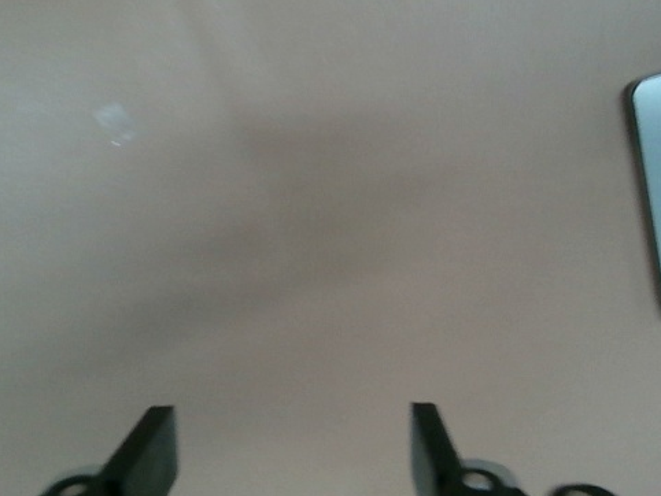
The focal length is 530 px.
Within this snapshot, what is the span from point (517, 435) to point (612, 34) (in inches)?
13.86

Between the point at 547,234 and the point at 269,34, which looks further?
the point at 547,234

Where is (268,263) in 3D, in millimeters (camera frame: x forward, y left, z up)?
(451, 53, -13)

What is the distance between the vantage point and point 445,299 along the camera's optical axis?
1.486ft

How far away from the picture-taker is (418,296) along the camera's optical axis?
0.453 metres

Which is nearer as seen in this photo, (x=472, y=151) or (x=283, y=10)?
(x=283, y=10)

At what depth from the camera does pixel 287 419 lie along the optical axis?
510mm

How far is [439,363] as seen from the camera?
0.477 metres

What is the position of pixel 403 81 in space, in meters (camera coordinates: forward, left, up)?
(0.388, -0.054, 0.124)

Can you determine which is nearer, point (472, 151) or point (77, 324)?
point (472, 151)

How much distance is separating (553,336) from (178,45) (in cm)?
38.7

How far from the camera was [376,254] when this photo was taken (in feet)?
1.449

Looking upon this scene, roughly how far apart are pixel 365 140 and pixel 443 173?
0.066 metres

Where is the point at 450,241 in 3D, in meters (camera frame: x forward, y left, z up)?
(0.434, -0.098, 0.005)

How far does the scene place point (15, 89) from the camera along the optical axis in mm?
408

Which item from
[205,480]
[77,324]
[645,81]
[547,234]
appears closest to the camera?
[645,81]

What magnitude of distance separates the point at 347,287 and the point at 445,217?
100 millimetres

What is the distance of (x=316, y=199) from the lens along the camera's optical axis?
427mm

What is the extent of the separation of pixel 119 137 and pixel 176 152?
46 mm

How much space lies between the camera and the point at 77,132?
41.8cm

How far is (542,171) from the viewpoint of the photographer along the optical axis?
0.407 meters

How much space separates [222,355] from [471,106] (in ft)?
0.993

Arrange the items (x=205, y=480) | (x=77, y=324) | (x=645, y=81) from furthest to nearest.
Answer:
1. (x=205, y=480)
2. (x=77, y=324)
3. (x=645, y=81)
